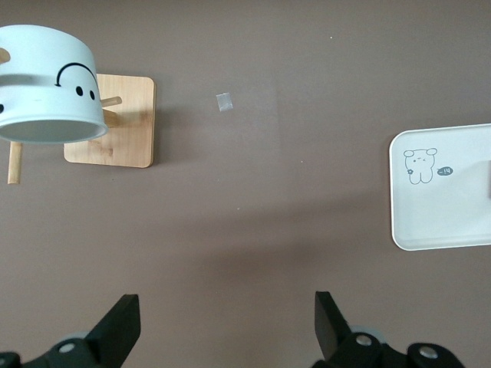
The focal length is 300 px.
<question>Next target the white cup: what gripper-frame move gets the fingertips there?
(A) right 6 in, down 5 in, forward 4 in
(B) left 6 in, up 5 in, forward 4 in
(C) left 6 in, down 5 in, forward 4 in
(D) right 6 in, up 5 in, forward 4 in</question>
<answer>B</answer>
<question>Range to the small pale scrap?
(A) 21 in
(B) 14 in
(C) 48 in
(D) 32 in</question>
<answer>A</answer>
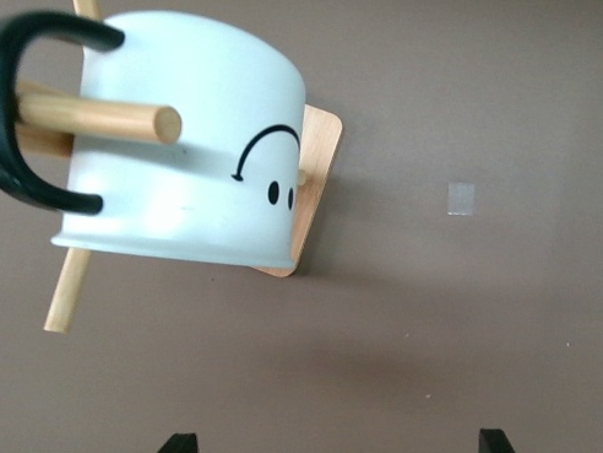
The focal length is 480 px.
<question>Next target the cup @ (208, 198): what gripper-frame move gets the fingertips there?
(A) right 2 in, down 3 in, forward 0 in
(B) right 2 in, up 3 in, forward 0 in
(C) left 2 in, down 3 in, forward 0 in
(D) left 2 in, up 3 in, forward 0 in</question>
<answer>D</answer>
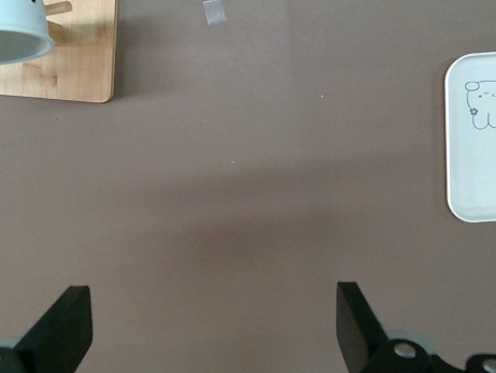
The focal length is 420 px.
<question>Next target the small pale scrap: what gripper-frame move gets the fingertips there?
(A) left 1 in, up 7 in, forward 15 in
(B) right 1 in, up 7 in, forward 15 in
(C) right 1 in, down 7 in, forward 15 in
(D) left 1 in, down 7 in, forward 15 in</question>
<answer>A</answer>
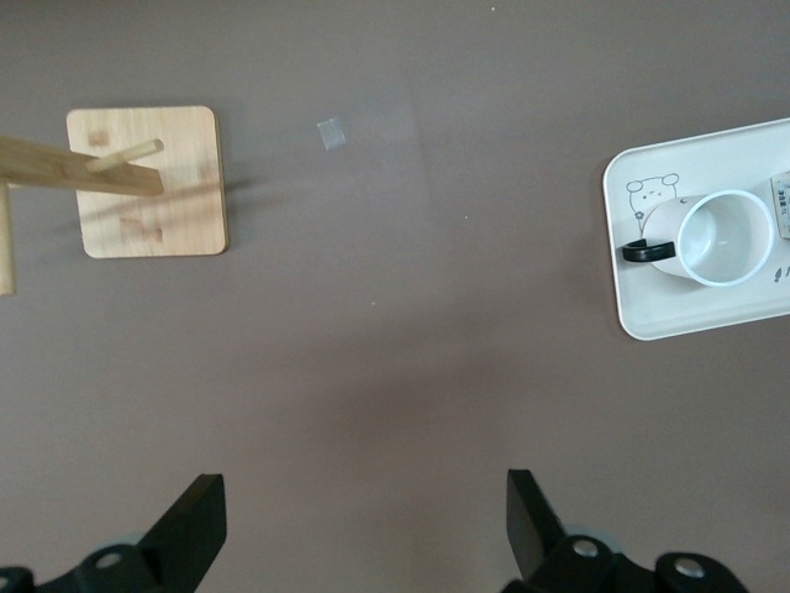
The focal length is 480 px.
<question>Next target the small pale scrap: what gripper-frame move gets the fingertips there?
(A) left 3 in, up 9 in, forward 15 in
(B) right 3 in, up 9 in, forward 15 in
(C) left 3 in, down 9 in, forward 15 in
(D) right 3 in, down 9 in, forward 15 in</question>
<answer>A</answer>
